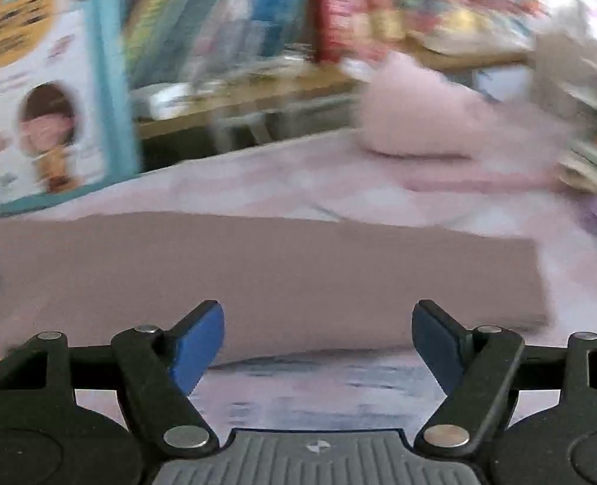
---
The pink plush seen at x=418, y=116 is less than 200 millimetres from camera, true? No.
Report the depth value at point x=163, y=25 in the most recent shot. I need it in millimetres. Estimated at 412 millimetres.
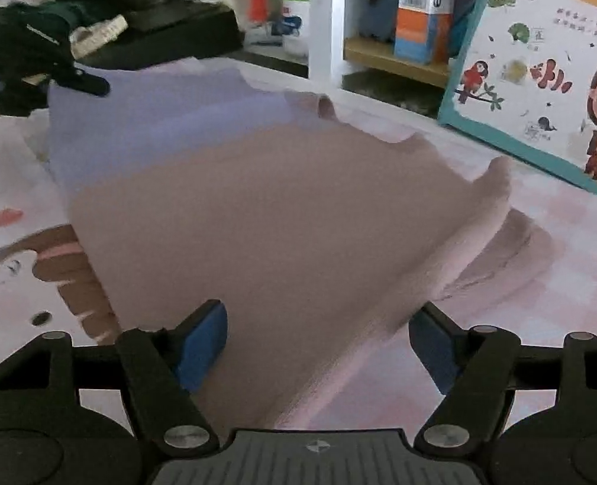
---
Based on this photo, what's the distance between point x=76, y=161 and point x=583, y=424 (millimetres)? approx 297 millimetres
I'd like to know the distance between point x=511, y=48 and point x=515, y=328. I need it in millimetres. 260 millimetres
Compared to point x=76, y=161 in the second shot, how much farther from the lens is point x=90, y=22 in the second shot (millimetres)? The gap is 317 millimetres.
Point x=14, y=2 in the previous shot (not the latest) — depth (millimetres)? Around 324 millimetres.
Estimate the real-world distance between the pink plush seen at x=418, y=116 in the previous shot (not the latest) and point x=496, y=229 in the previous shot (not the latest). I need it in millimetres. Roughly 110 millimetres in a straight line.
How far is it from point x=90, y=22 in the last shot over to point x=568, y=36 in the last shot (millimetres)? Close to 657 millimetres.
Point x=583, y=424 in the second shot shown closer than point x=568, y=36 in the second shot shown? Yes.
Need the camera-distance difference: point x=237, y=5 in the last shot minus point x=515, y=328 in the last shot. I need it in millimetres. Point x=237, y=5 in the last shot is 460 millimetres farther back.
